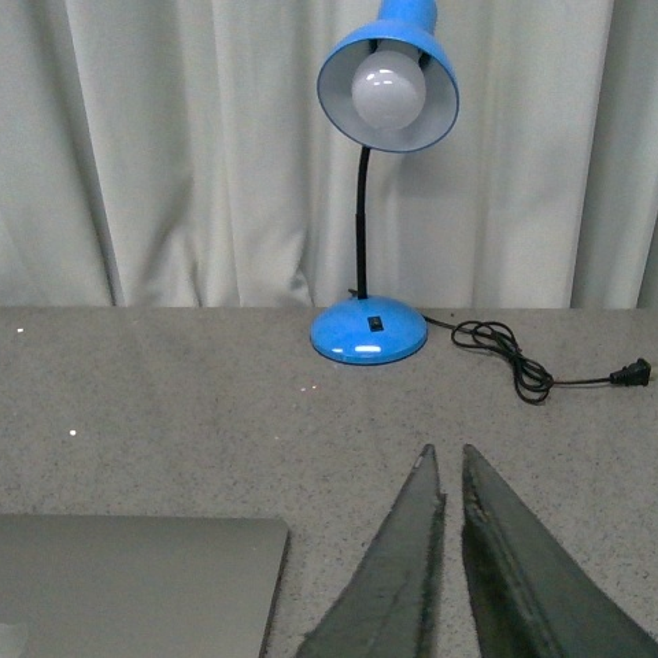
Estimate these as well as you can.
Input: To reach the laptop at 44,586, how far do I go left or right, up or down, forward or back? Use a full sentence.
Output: The TCP reaches the laptop at 44,586 after a tool-frame translation of 24.0 centimetres to the left, 25.6 centimetres down and 15.2 centimetres forward.
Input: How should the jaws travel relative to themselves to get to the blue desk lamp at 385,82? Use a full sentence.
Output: My fingers reach the blue desk lamp at 385,82 once I move 1.3 centimetres to the left, 2.9 centimetres up and 38.5 centimetres forward.
